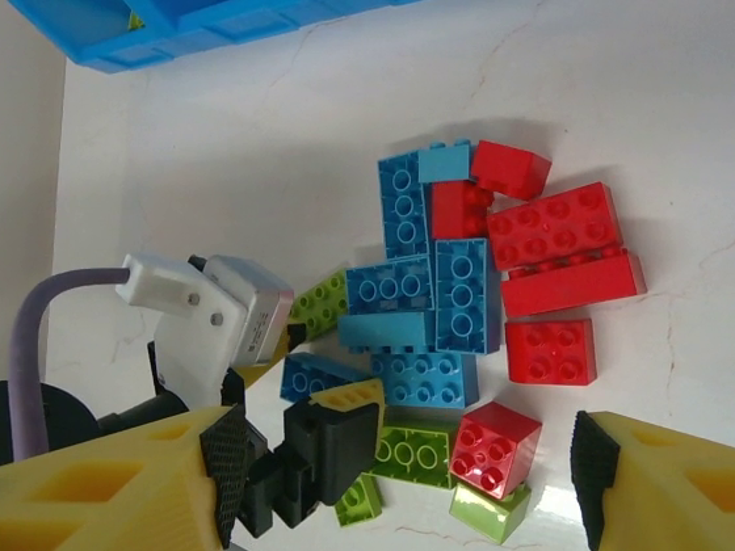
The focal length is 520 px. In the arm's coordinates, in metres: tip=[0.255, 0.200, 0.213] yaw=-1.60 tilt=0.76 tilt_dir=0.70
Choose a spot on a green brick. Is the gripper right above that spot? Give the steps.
Green brick: pixel (491, 517)
Where the gripper would land: (621, 341)
Error right in the image ≈ -0.059 m
Error up in the image ≈ -0.091 m
Image right, in the arm's axes = (cos(yaw), sin(yaw)) = (cos(-1.60), sin(-1.60)) = (-0.029, -1.000)
Image up, in the arm's axes = (-sin(yaw), cos(yaw)) = (1.000, -0.029)
Move = error right · image right + error up · image up = -0.059 · (-0.029, -1.000) + (-0.091) · (1.000, -0.029) = (-0.089, 0.062) m
New position = tip + move = (0.255, 0.200) + (-0.089, 0.062) = (0.166, 0.262) m
Distance to move = √((-0.089)² + 0.062²) = 0.108 m
Lined up (within 0.02 m)? 0.108 ≥ 0.02, so no
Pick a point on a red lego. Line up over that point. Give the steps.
Red lego: pixel (494, 449)
Where the gripper would land: (621, 341)
Error right in the image ≈ -0.054 m
Error up in the image ≈ -0.054 m
Image right, in the arm's axes = (cos(yaw), sin(yaw)) = (cos(-1.60), sin(-1.60)) = (-0.029, -1.000)
Image up, in the arm's axes = (-sin(yaw), cos(yaw)) = (1.000, -0.029)
Move = error right · image right + error up · image up = -0.054 · (-0.029, -1.000) + (-0.054) · (1.000, -0.029) = (-0.052, 0.056) m
New position = tip + move = (0.255, 0.200) + (-0.052, 0.056) = (0.203, 0.256) m
Distance to move = √((-0.052)² + 0.056²) = 0.076 m
Lined up to begin with (within 0.02 m)? 0.076 ≥ 0.02, so no
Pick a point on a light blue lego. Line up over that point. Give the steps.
Light blue lego: pixel (467, 276)
Where the gripper would land: (621, 341)
Error right in the image ≈ -0.075 m
Error up in the image ≈ 0.034 m
Image right, in the arm's axes = (cos(yaw), sin(yaw)) = (cos(-1.60), sin(-1.60)) = (-0.029, -1.000)
Image up, in the arm's axes = (-sin(yaw), cos(yaw)) = (1.000, -0.029)
Move = error right · image right + error up · image up = -0.075 · (-0.029, -1.000) + 0.034 · (1.000, -0.029) = (0.036, 0.074) m
New position = tip + move = (0.255, 0.200) + (0.036, 0.074) = (0.291, 0.274) m
Distance to move = √(0.036² + 0.074²) = 0.082 m
Lined up to begin with (within 0.02 m)? 0.082 ≥ 0.02, so no
